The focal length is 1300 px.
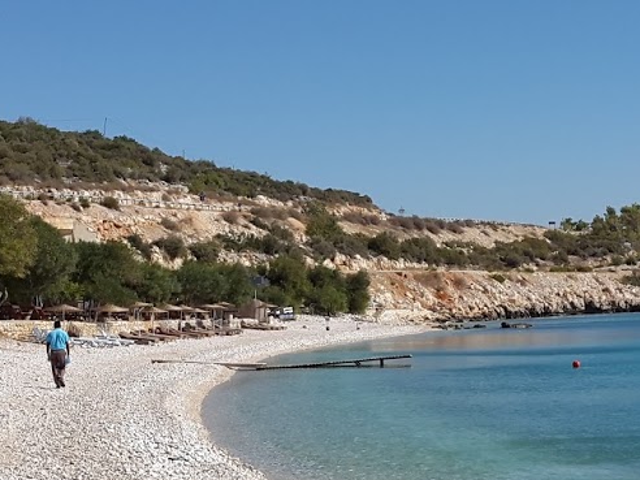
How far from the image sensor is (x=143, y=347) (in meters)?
52.9

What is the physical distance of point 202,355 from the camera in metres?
49.9

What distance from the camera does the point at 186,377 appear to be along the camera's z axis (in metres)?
39.1

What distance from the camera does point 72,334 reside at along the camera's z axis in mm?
55101

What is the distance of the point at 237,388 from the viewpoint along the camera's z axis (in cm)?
3851

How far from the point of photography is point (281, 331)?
233 feet

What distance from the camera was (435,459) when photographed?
73.1 feet

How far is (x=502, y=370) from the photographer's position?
48.3 meters

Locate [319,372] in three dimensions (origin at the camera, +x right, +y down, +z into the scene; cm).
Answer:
(0, 468, 4570)

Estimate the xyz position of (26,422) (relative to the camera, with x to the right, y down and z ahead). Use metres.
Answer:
(-5.09, 3.21, 23.13)

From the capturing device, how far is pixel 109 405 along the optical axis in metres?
27.9

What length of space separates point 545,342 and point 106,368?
123 feet

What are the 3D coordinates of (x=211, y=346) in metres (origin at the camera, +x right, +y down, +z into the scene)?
(-4.55, 4.58, 55.75)
